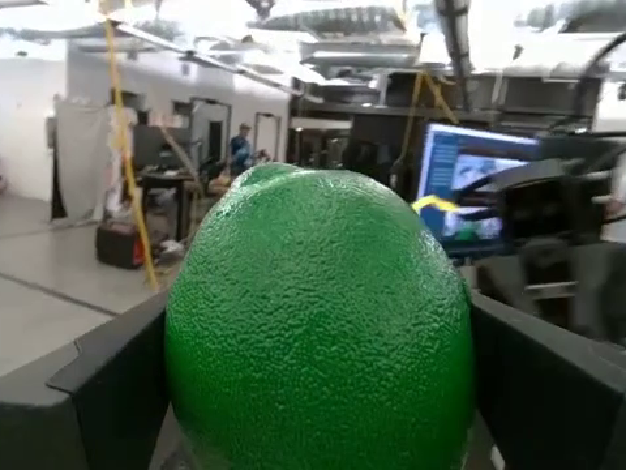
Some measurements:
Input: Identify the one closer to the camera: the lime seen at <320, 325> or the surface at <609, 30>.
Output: lime seen at <320, 325>
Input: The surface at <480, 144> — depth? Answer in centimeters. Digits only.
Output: 135.6
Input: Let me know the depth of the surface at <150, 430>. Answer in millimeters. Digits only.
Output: 83
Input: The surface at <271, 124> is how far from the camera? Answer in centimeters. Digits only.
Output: 538.0
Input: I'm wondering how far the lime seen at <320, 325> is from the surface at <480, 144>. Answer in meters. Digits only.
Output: 1.410
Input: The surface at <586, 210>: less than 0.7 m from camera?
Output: Yep
